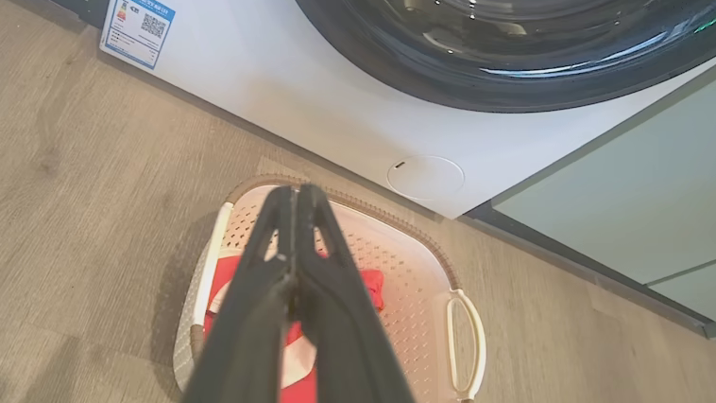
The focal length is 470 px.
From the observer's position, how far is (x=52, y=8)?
58.0 cm

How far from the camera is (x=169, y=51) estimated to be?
554 mm

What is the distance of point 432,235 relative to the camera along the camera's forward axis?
2.667ft

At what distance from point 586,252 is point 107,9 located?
2.869ft

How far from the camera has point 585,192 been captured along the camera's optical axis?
74.0cm

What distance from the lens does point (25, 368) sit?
0.409 metres

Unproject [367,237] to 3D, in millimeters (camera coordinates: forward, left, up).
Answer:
(568, -10, -42)

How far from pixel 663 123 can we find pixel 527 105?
216 millimetres

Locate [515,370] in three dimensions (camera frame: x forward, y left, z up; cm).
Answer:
(78.8, -24.2, -26.0)

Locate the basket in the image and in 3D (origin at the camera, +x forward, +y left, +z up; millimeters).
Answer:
(415, 268), at (580, -66, -78)

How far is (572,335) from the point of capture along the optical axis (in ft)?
2.991

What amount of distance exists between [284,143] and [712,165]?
0.599 metres

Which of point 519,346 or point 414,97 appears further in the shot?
point 519,346

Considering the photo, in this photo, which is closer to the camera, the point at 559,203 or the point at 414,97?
the point at 414,97

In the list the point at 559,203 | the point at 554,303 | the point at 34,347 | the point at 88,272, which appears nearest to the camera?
the point at 34,347

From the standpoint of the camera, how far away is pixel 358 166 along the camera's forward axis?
712 millimetres

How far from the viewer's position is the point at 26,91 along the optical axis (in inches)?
20.34

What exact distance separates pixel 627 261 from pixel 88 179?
0.910m
